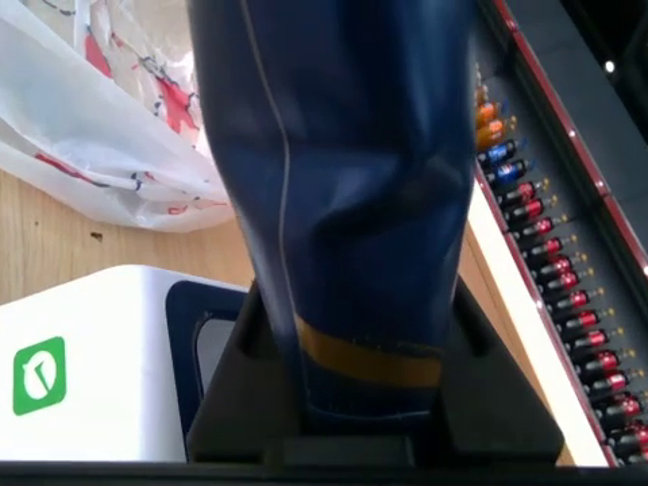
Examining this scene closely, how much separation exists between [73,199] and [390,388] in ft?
0.55

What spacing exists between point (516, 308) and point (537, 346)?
3.0cm

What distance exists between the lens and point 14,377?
0.407 ft

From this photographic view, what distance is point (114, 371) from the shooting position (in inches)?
4.60

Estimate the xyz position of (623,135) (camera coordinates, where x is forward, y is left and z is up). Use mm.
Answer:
(2633, -1742, 626)

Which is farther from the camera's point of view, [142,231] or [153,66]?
[153,66]

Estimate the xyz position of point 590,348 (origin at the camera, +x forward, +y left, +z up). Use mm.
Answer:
(2373, -1400, -558)

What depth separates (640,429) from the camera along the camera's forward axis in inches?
86.89

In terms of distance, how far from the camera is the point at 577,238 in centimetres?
254.9

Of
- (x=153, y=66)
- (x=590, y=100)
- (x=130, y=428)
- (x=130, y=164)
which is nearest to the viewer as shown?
(x=130, y=428)

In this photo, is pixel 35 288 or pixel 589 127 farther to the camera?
pixel 589 127

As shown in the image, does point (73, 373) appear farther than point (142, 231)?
No

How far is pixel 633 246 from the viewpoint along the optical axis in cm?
237.3

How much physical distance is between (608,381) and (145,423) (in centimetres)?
273.8

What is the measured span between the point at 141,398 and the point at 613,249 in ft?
9.44

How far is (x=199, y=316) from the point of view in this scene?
146 millimetres

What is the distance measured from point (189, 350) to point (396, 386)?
88 mm

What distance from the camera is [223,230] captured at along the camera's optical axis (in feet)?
0.99

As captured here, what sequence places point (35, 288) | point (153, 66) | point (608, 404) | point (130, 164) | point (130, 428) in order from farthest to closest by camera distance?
1. point (608, 404)
2. point (153, 66)
3. point (130, 164)
4. point (35, 288)
5. point (130, 428)

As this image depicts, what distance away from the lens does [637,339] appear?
91.40 inches

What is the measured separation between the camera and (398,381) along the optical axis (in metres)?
0.07

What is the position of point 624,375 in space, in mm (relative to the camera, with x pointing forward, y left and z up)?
(2295, -1524, -676)
